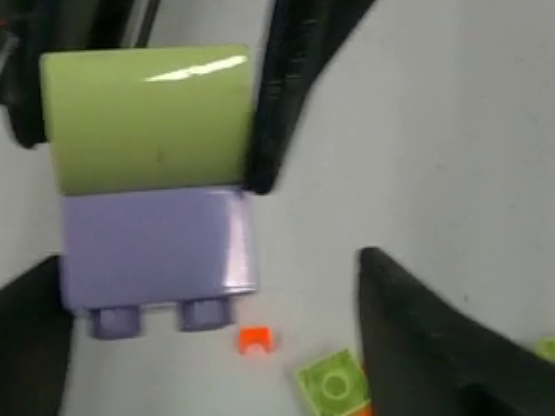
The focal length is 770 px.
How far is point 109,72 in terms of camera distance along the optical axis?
0.118 meters

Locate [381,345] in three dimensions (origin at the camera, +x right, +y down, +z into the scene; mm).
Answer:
(16, 21, 121)

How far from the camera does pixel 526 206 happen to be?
18.03 inches

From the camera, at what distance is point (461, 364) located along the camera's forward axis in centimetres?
9.0

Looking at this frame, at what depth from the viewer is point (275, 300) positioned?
16.73 inches

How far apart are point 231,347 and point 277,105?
303 mm

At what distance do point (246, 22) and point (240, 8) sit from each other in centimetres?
1.4

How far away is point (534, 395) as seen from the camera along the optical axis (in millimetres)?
80

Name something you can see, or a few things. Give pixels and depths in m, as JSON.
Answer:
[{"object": "purple brick", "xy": [157, 252], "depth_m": 0.126}]

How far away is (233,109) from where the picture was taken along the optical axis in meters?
0.123

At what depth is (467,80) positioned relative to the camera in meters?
0.503

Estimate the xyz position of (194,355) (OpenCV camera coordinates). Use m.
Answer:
(-0.044, 0.078, 0.409)

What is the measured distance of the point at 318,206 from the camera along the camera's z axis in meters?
0.454

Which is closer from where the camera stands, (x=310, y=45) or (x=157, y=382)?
(x=310, y=45)

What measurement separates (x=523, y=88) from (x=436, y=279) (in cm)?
15.4

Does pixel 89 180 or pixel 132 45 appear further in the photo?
pixel 132 45

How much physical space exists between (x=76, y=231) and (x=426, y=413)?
0.064m

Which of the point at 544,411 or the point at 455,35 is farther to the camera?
the point at 455,35
